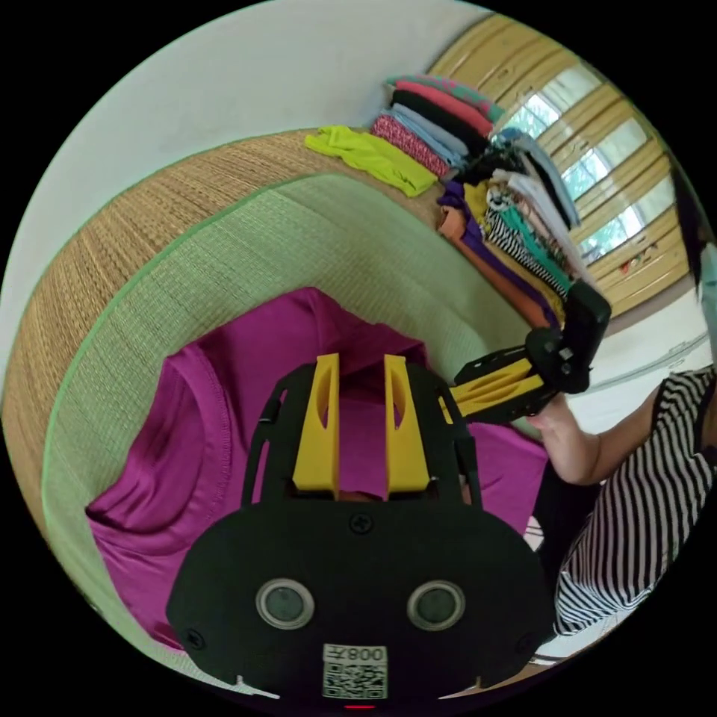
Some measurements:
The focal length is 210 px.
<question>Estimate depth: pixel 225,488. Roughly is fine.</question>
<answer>0.16 metres</answer>
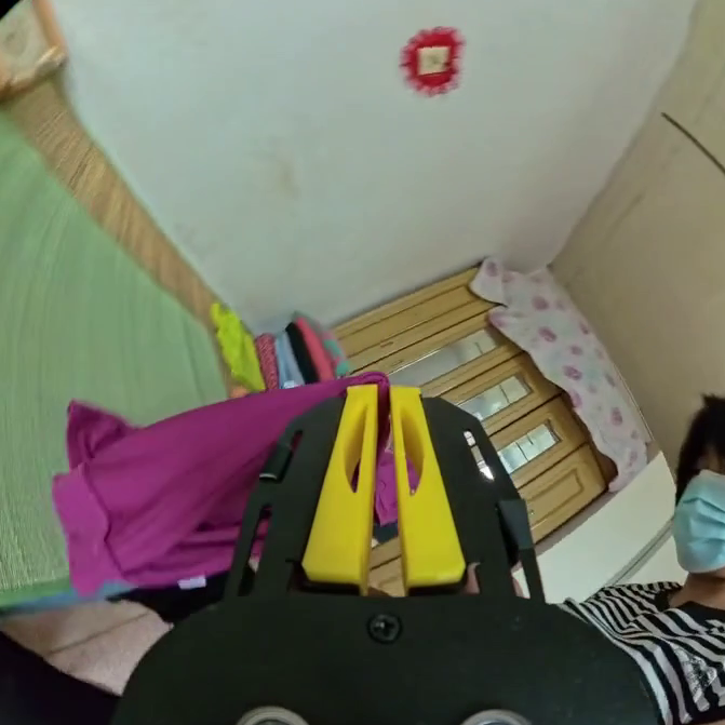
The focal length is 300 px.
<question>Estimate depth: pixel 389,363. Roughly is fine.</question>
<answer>2.49 metres</answer>
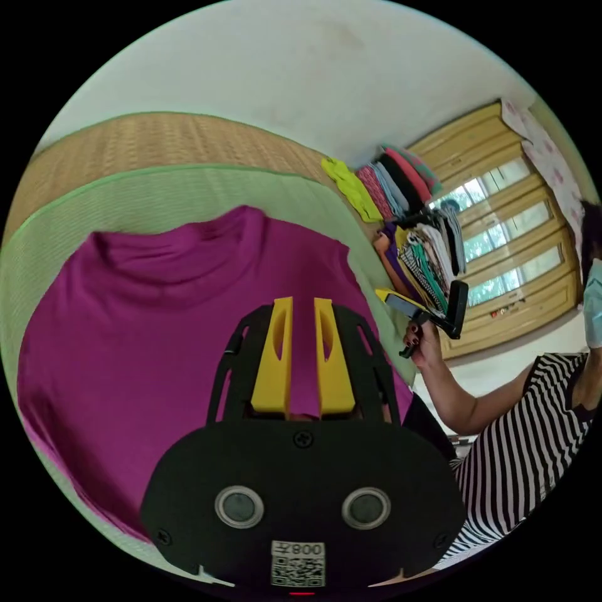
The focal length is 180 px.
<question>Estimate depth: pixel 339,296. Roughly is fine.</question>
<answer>0.41 metres</answer>
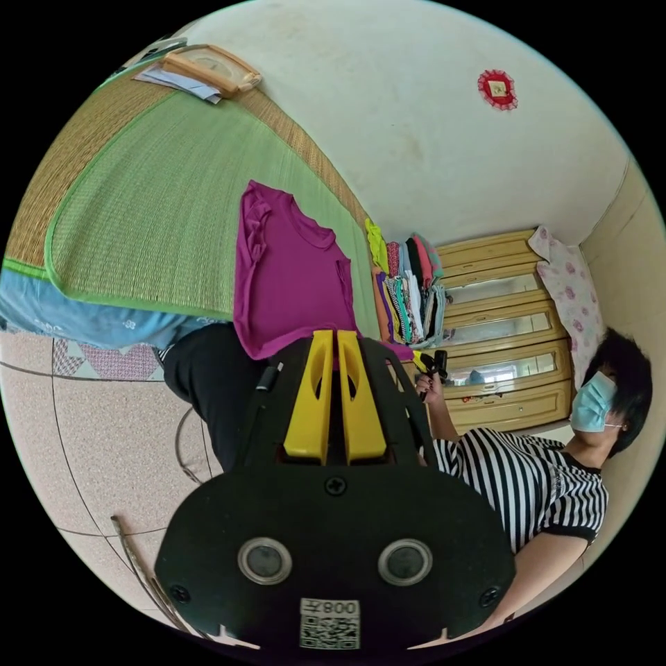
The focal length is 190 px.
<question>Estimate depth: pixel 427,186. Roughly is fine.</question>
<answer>1.29 metres</answer>
